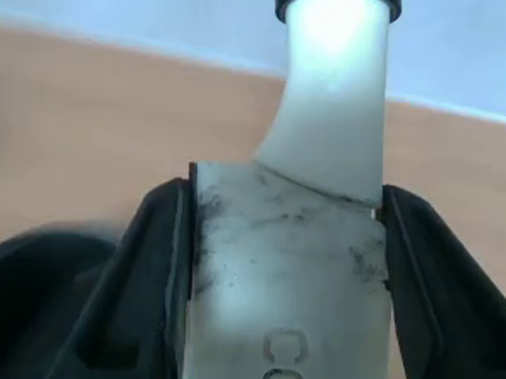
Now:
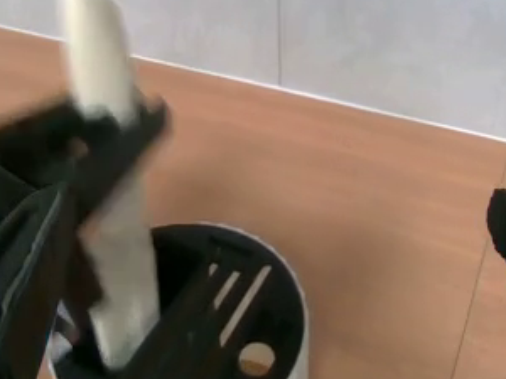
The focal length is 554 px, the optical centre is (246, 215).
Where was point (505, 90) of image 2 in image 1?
[444, 56]
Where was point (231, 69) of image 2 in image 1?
[162, 37]
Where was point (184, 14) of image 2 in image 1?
out of view
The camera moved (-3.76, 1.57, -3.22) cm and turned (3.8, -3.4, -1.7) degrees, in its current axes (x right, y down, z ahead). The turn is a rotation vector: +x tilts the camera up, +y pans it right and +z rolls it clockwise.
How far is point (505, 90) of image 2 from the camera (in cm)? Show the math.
Match in image 1: (444, 56)
Lens distortion: small
With the camera's turn undone = (444, 56) rotated by (-3.8, 3.4, 1.7) degrees = (482, 98)
Disparity in x = 482 − 505 = -23 px
Pixels from centre = 482 − 246 = 236 px
Depth = (focal length × move right − pixels from centre × move ahead) / disparity = (554 × (-3.76) − 236 × (-3.22)) / (-23) = (-2083.04 − (-759.92)) / (-23) = -1323.12 / (-23) = 57.5 cm
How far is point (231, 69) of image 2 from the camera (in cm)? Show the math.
Match in image 1: (162, 37)
Lens distortion: small
With the camera's turn undone = (162, 37) rotated by (-3.8, 3.4, 1.7) degrees = (201, 76)
Disparity in x = 201 − 231 = -30 px
Pixels from centre = 201 − 246 = -45 px
Depth = (focal length × move right − pixels from centre × move ahead) / disparity = (554 × (-3.76) − (-45) × (-3.22)) / (-30) = (-2083.04 − 144.9) / (-30) = -2227.94 / (-30) = 74.3 cm
